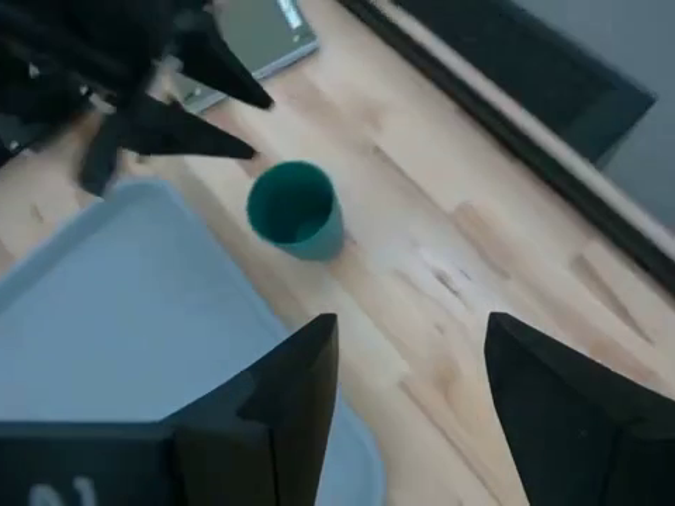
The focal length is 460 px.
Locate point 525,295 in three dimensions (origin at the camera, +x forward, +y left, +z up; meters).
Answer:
(0.440, -0.187, -0.043)

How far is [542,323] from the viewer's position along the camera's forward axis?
430 mm

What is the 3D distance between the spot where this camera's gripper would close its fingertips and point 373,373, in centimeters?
35.6

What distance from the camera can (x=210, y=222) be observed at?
53.6 centimetres

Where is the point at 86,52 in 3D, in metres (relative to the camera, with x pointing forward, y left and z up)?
(0.287, 0.153, 0.122)

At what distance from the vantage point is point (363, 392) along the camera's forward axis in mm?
445

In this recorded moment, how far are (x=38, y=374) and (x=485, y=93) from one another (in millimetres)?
588

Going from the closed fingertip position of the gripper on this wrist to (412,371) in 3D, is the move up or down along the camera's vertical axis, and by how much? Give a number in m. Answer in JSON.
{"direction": "down", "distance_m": 0.098}

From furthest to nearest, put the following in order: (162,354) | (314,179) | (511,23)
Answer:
(511,23) → (162,354) → (314,179)

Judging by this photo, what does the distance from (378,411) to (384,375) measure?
3.4 centimetres

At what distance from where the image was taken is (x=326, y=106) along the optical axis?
55.6 centimetres

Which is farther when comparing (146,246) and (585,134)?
(585,134)

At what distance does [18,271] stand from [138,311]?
6.20 inches

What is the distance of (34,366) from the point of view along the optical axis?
0.527 meters

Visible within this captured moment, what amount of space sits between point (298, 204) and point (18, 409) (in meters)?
0.379

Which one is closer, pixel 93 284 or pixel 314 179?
pixel 314 179

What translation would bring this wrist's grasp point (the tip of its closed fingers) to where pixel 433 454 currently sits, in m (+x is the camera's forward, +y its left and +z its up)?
(0.309, -0.072, -0.169)

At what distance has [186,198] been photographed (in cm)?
55.3

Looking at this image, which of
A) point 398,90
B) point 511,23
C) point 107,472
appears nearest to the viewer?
point 107,472

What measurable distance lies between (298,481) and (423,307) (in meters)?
0.397

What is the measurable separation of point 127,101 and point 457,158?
1.103 ft

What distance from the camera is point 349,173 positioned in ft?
1.709

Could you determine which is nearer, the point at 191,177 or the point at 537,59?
the point at 191,177

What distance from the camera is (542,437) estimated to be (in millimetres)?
74

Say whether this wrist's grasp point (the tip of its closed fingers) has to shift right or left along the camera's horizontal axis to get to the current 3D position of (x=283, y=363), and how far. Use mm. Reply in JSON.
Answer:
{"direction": "left", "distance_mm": 27}

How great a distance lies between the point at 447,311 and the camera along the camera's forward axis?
1.482 feet

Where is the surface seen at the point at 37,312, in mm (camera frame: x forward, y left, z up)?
(548, 346, -69)
